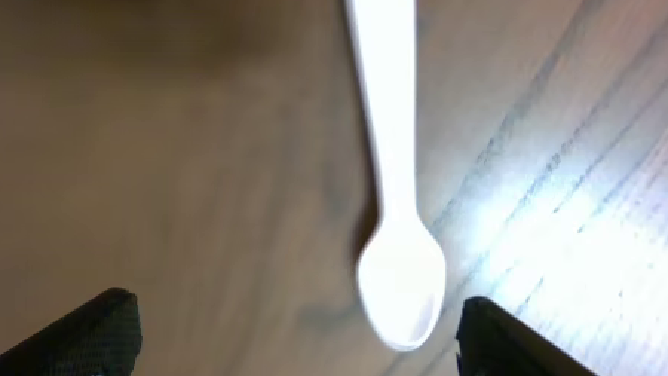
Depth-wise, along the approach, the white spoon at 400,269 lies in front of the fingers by 0.086 meters.
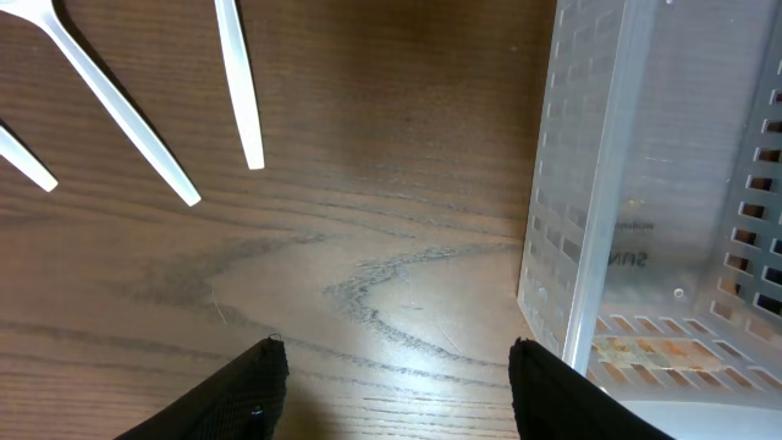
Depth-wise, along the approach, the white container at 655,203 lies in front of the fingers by 0.121 meters.
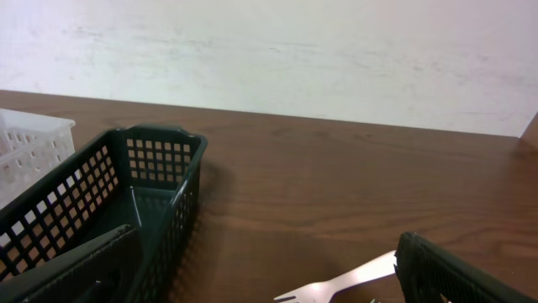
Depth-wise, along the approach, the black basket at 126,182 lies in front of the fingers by 0.237 meters.
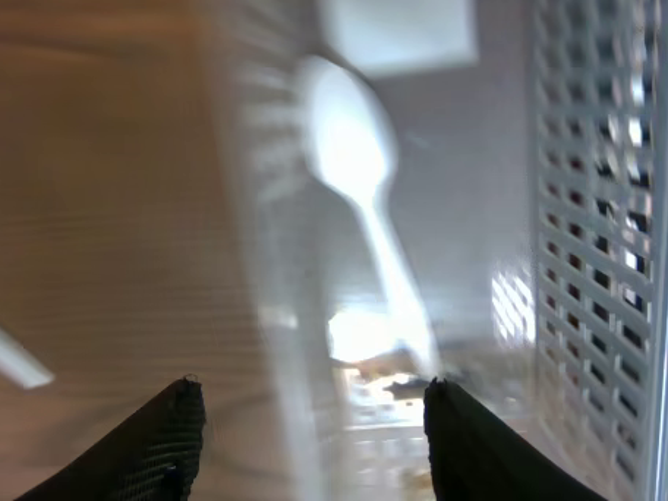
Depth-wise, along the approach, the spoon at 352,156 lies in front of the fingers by 0.156 meters.
